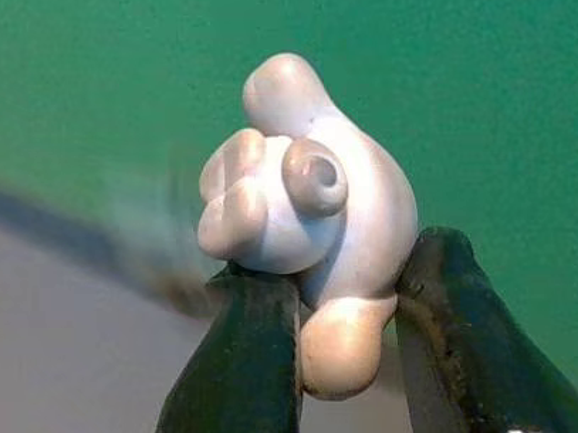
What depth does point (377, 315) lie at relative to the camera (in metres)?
0.088

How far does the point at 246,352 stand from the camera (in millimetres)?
70

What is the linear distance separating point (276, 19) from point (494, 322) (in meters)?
0.123

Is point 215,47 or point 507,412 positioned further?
point 215,47

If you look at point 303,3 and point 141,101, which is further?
point 141,101

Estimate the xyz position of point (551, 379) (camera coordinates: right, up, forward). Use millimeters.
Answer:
(30, -18, 64)

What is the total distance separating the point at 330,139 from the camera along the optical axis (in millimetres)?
93

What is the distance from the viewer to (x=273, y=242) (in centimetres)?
8.3

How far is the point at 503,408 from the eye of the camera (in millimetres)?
59

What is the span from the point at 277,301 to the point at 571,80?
0.112 m

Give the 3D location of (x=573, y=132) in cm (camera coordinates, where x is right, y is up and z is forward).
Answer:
(7.8, 2.3, 15.6)

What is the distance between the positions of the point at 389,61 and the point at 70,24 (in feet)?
0.349

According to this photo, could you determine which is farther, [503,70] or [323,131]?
[503,70]

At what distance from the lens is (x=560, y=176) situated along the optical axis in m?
0.163

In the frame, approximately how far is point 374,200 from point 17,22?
0.543 feet

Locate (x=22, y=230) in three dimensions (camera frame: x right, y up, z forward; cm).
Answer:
(-12.2, -0.7, 26.4)

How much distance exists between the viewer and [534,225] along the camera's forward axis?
17.3 centimetres

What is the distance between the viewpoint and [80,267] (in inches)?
10.37

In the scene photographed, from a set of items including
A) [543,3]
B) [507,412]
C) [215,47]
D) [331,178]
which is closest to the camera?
[507,412]

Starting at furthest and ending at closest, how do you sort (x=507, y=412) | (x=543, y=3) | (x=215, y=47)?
(x=215, y=47), (x=543, y=3), (x=507, y=412)

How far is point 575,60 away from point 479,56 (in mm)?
24

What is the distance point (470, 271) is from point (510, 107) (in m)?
0.090

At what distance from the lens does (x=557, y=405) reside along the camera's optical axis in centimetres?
6.0
